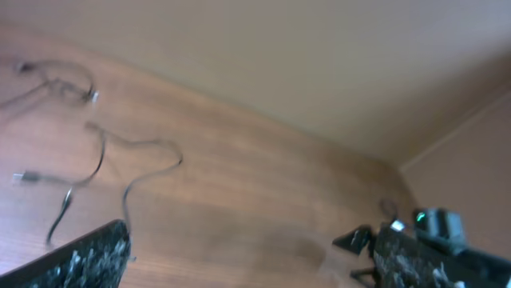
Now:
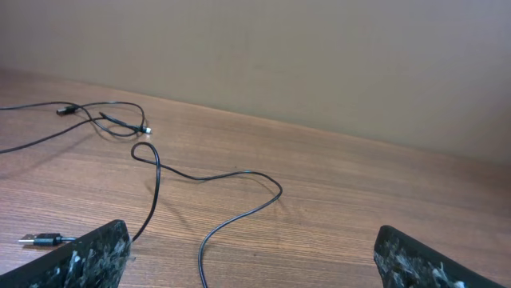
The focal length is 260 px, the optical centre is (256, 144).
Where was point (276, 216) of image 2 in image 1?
[177, 174]
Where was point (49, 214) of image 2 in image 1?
[27, 159]
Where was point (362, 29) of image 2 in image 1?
[276, 44]
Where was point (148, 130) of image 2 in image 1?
[96, 94]
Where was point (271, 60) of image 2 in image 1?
[204, 50]
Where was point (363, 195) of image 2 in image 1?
[242, 166]
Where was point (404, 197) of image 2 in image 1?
[270, 170]
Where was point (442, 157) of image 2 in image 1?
[318, 142]
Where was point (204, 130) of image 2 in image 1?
[141, 100]
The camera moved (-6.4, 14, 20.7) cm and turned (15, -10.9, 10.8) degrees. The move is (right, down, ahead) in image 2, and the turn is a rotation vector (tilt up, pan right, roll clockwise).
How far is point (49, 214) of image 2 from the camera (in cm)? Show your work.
Same point in image 1: (27, 159)
Lens distortion: small
Corrected for the turn = (27, 159) rotated by (-15, 10.9, -10.8) degrees = (104, 259)
Disparity in x = 104 − 49 = 55 px
Pixels from centre = 104 − 256 = -152 px
Depth = (focal length × move right − pixels from centre × move ahead) / disparity = (260 × (-6.4) − (-152) × 20.7) / 55 = (-1664 − (-3146.4)) / 55 = 1482.4 / 55 = 27.0 cm
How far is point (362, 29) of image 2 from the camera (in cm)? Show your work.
Same point in image 1: (276, 44)
Lens distortion: small
Corrected for the turn = (276, 44) rotated by (-15, 10.9, -10.8) degrees = (312, 108)
Disparity in y = 108 − 29 = 79 px
Pixels from centre = 108 − 144 = -36 px
Depth = (focal length × move down − pixels from centre × move ahead) / disparity = (260 × 14 − (-36) × 20.7) / 79 = (3640 − (-745.2)) / 79 = 4385.2 / 79 = 55.5 cm
